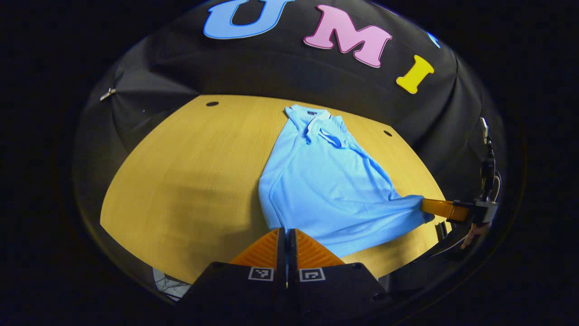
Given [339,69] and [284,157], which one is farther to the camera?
[339,69]

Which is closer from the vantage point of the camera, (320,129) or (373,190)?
(373,190)

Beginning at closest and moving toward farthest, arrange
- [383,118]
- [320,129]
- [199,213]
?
[199,213] < [320,129] < [383,118]

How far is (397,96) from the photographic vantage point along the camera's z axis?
0.51 meters

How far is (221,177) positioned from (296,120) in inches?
11.86

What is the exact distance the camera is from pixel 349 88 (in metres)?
0.52

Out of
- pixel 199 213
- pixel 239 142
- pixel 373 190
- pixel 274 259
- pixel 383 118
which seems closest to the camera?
pixel 274 259

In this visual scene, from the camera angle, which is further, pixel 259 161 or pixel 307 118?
pixel 307 118

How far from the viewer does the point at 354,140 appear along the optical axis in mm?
418

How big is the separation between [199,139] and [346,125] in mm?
507

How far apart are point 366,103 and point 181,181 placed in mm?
776

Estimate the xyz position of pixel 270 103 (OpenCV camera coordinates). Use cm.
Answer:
(-8.9, -29.0, 54.0)

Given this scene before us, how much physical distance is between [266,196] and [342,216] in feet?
0.42

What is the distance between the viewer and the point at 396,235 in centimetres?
17.4

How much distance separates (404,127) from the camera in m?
0.69

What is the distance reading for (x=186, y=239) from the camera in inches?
5.71

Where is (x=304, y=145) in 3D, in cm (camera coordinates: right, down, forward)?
(3.0, -5.9, 36.0)

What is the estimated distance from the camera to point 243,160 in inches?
11.37

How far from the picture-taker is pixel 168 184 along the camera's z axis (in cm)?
20.2

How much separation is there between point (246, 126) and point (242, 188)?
0.23 m

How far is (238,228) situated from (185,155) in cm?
22.4

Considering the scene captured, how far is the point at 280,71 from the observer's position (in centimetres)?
45.6

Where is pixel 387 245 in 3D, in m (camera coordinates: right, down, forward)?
(0.175, 0.166, 0.188)
